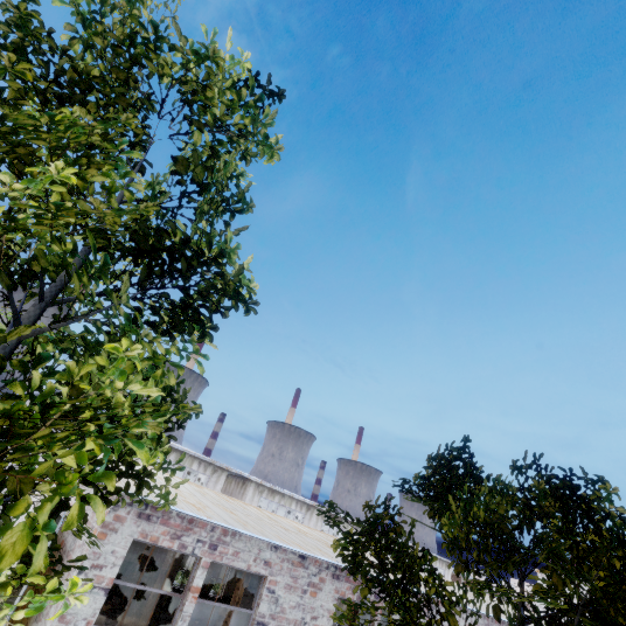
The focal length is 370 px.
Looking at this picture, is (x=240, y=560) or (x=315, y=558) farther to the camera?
(x=315, y=558)

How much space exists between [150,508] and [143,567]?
1360 centimetres

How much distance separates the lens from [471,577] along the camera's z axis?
73557 mm

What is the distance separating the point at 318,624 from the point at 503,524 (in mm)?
6404

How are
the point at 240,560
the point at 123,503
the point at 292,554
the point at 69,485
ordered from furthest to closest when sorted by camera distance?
the point at 292,554
the point at 240,560
the point at 123,503
the point at 69,485

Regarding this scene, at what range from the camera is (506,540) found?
23.0ft

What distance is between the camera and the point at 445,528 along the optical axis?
20.2 ft

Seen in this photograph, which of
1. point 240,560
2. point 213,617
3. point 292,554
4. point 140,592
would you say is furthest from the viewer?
point 213,617

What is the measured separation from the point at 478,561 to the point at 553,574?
1243 mm

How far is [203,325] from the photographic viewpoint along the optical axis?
4.54 meters

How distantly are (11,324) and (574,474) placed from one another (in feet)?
37.4

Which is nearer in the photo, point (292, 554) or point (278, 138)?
point (278, 138)

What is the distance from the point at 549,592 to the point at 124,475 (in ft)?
22.8

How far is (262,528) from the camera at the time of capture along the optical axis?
10864 millimetres

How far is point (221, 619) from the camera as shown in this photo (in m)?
19.8

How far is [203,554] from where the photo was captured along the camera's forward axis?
8.53 meters

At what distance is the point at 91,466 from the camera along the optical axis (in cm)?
474

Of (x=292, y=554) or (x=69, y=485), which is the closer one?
(x=69, y=485)

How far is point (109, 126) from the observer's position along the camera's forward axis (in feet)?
10.4

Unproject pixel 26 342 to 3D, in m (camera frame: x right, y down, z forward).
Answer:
(-3.94, 0.41, 4.91)

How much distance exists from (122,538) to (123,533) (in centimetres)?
11

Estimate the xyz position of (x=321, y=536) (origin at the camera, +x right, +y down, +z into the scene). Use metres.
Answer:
(0.30, 9.37, 15.62)

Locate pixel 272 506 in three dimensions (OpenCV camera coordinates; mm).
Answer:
(-5818, 26938, 51659)
